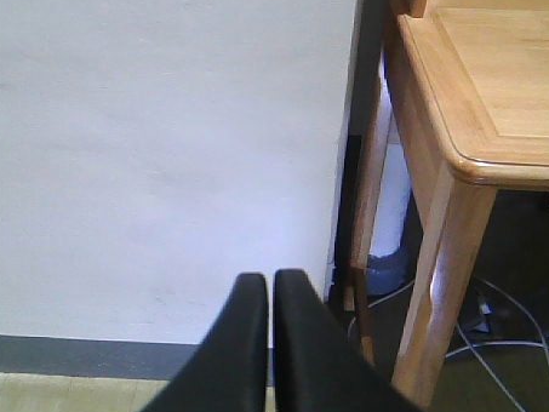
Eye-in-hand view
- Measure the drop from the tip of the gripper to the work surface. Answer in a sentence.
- I'd estimate 18.2 cm.
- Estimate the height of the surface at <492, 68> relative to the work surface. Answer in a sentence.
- It's 0.0 cm up.
